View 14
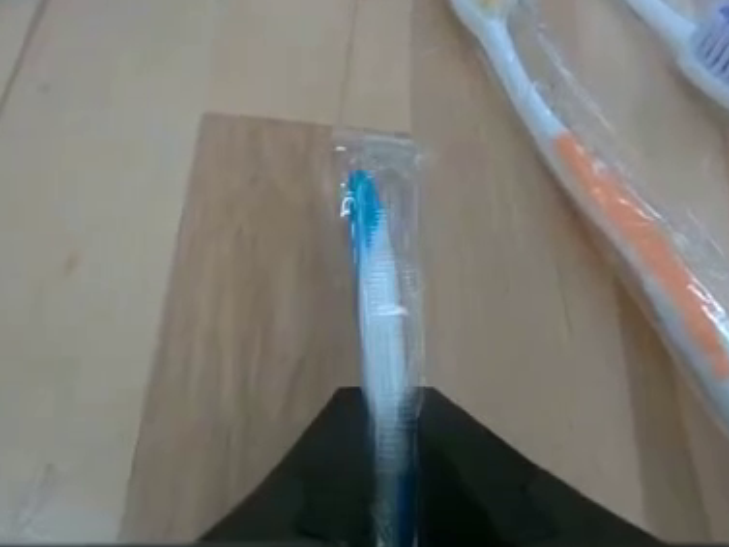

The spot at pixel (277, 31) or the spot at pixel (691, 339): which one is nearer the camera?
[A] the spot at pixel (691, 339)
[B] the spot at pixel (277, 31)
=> [A] the spot at pixel (691, 339)
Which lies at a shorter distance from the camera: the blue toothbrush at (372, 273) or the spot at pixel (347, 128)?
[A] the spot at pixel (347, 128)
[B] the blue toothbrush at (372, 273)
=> [B] the blue toothbrush at (372, 273)
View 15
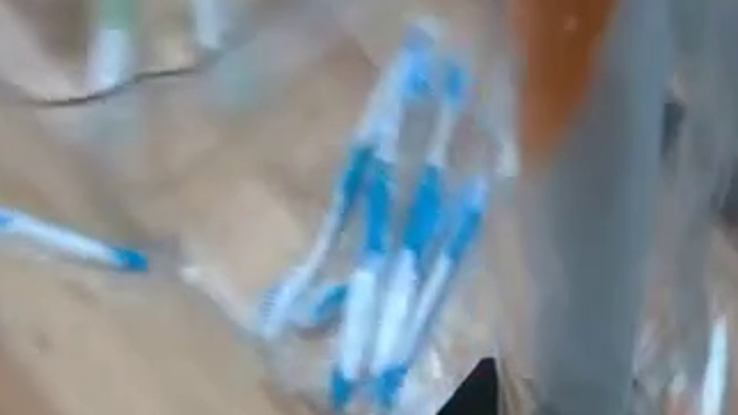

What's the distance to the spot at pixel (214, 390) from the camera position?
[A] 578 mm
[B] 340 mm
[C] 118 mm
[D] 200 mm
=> [B] 340 mm
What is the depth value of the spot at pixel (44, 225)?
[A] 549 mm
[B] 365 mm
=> [B] 365 mm
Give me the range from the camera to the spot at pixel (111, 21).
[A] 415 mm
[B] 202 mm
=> [A] 415 mm
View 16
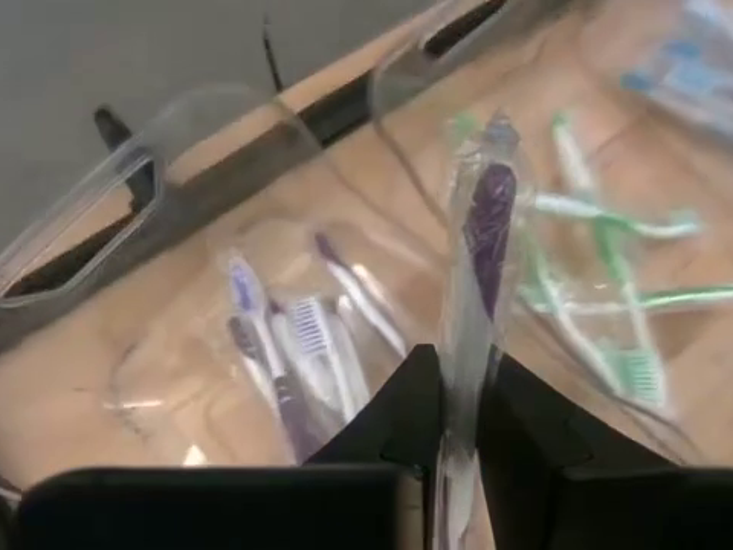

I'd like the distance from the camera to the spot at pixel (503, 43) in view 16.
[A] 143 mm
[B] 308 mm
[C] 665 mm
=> [B] 308 mm
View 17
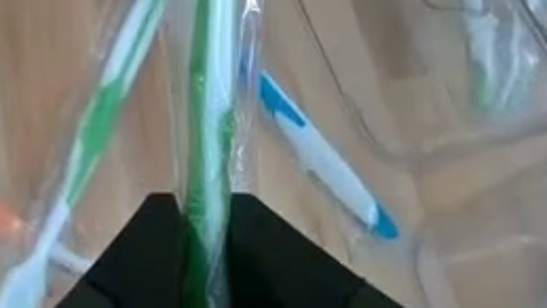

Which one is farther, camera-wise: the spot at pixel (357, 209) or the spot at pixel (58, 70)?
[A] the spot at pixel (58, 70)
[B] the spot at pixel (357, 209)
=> [B] the spot at pixel (357, 209)
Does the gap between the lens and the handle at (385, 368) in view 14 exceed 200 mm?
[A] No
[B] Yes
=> [A] No
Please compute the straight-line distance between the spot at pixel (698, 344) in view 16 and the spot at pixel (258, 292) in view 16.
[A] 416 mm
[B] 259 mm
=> [B] 259 mm
